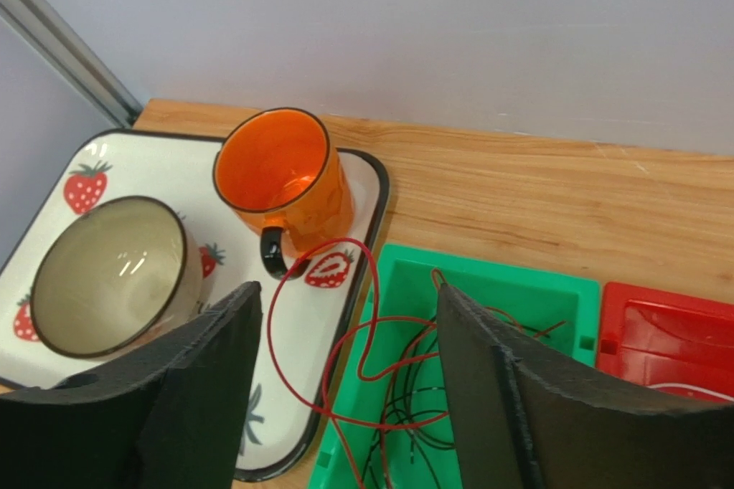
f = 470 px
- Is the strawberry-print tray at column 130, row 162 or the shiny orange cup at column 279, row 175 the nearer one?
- The shiny orange cup
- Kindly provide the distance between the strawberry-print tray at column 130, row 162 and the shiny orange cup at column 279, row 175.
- 19.4 cm
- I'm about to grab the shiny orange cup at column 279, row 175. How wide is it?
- 7.9 cm
